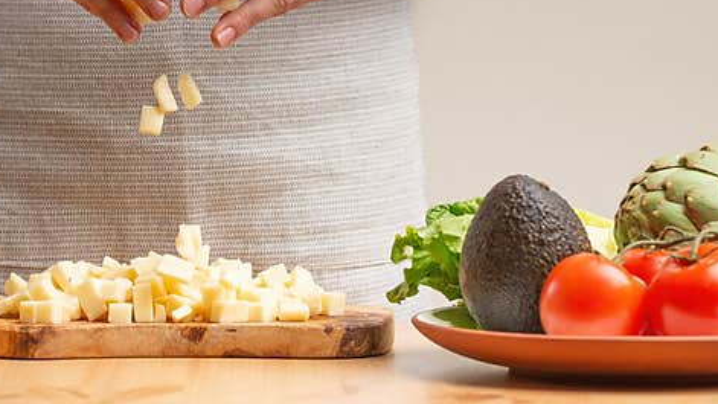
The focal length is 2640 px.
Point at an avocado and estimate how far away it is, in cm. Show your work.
Pixel: (516, 252)
Edge pixels: (487, 330), (541, 182)
Span in the image = sqrt((541 - 487)^2 + (330 - 182)^2) = 158 px
True span: about 9.6 cm
Distance = focal length * true span / span in the image = 2640 * 9.6 / 158 = 160.4 cm
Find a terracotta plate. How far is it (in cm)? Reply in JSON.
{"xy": [589, 352], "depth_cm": 152.9}
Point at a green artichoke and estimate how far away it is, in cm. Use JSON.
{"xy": [712, 200], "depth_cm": 173.1}
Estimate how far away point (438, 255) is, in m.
1.778
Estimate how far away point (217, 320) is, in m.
1.704
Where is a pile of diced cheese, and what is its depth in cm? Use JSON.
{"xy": [165, 291], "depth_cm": 171.1}
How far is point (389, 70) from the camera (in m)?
2.117
